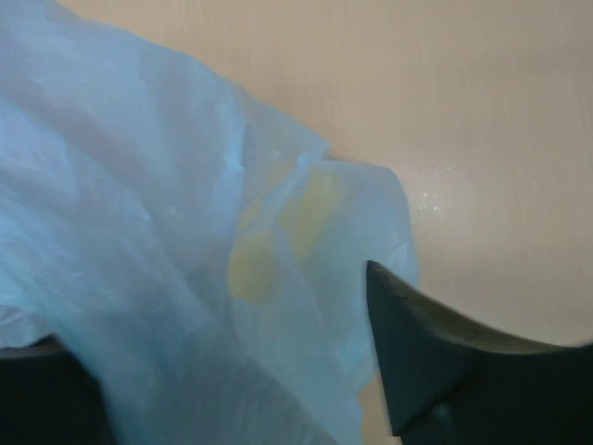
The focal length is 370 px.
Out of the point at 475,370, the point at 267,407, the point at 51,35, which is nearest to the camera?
the point at 475,370

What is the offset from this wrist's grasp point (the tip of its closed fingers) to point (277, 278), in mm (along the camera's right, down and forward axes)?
(-10, 20, 117)

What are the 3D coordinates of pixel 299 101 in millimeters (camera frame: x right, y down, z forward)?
(1, -94, 279)

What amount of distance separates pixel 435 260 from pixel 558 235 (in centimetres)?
8.7

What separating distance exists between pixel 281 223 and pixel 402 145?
4.20 inches

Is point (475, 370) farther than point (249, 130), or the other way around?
point (249, 130)

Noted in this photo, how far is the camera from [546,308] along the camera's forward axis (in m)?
0.250

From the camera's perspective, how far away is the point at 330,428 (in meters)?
0.250

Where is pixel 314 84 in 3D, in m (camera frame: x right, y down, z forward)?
(0.012, -0.107, 0.280)

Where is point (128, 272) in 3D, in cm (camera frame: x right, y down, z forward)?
(-12.9, 3.6, 27.7)

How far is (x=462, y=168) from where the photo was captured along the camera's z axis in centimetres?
26.5

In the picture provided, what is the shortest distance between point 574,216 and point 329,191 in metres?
0.173

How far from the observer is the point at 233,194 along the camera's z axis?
0.905 feet

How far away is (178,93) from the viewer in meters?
0.289

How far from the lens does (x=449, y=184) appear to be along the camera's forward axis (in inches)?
10.39

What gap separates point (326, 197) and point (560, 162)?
169 mm

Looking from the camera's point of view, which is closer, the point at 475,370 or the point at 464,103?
the point at 475,370

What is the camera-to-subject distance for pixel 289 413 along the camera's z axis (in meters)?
0.249

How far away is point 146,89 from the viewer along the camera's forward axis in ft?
0.952

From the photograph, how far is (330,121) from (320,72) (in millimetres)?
40

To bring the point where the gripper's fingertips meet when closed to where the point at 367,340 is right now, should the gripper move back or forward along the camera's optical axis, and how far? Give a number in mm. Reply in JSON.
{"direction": "back", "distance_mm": 31}

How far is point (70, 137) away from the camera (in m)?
0.290

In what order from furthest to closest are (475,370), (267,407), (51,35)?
(51,35)
(267,407)
(475,370)

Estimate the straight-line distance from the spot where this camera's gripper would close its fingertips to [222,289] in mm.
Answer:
132

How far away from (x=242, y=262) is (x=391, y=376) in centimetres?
19.3

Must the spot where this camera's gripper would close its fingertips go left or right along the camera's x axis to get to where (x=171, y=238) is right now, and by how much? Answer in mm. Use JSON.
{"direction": "left", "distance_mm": 91}

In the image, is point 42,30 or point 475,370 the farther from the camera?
point 42,30
